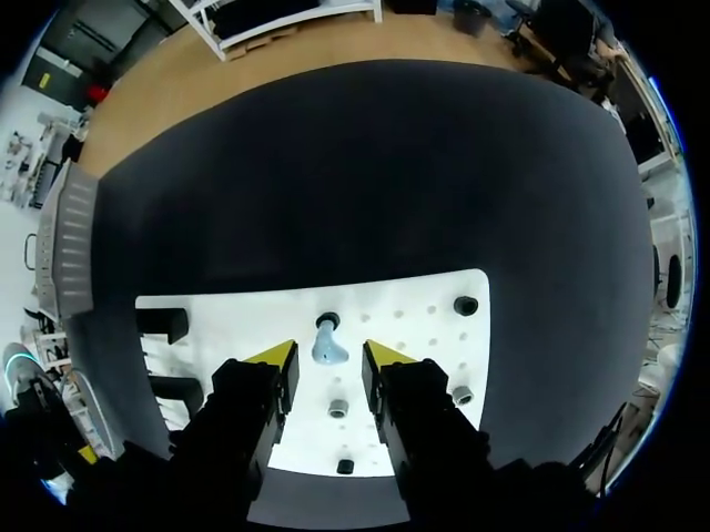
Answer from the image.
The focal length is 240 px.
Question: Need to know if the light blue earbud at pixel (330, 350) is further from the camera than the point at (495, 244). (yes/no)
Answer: No

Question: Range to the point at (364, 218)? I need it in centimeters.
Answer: 14.3

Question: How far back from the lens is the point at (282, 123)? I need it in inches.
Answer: 6.2

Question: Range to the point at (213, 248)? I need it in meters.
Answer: 0.159

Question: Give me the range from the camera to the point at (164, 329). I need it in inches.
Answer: 5.3

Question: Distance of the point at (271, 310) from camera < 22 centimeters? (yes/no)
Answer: Yes

